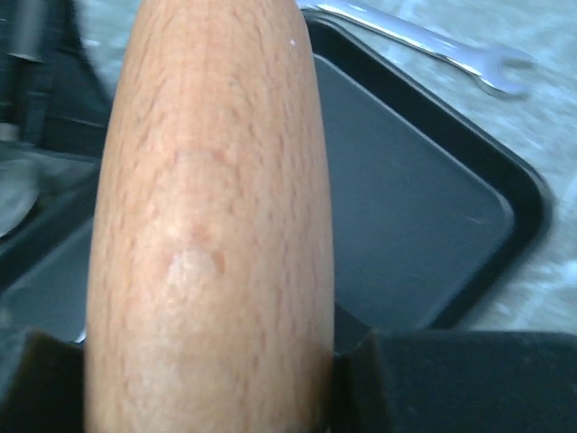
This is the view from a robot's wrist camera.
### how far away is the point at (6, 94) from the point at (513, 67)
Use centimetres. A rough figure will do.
34

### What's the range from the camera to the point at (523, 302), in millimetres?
257

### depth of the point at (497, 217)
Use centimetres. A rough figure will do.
27

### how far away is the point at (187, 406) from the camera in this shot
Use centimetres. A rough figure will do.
4

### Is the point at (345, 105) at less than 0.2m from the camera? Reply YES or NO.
NO

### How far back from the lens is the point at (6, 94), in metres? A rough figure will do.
0.19

